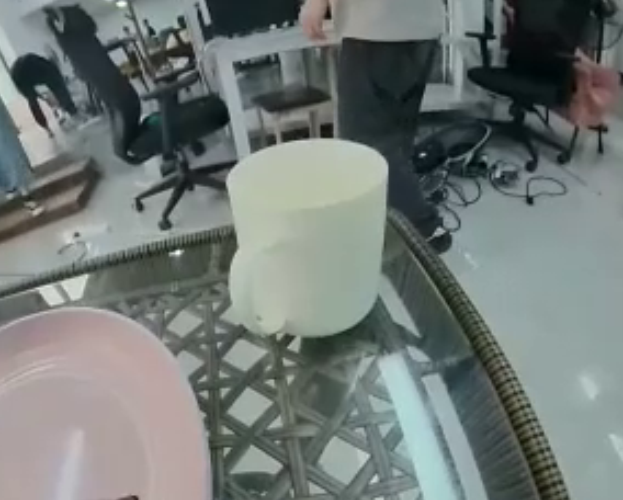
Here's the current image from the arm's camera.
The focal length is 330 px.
Give a pixel on the cup, and its distance along the optical axis in m.
(306, 237), 0.15 m

How far is the spot at (121, 77) from the spot at (80, 167) (m)?
1.03 m

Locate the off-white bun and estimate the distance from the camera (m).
I don't see the off-white bun anywhere in the frame.

I need the actual distance from the pink plate at (25, 448) to the spot at (360, 341), not the on-screen one. Give it in m.
0.21 m

Is the spot at (73, 137) further back in the scene than the spot at (187, 130)? (Y/N)
Y

